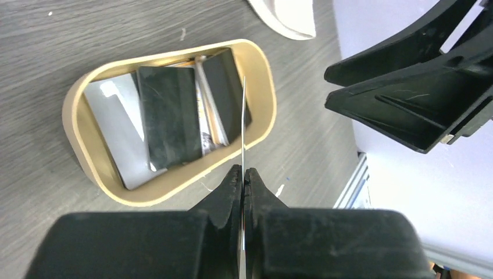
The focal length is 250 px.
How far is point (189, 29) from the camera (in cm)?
23.9
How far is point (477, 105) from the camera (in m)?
0.15
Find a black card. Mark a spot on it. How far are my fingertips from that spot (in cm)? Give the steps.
Where the fingertips would meet: pixel (242, 171), depth ≈ 14.9 cm
Black card: pixel (167, 82), depth ≈ 20.9 cm
Ahead = object depth − fingertip depth = 20.9 − 14.9 = 6.0 cm
Right of the fingertips ≈ -6.4 cm
Down from the fingertips ≈ -6.6 cm
Straight-line distance = √(ahead² + right² + down²) = √(6.0² + (-6.4)² + (-6.6)²) = 11.0 cm
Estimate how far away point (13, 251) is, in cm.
16.0
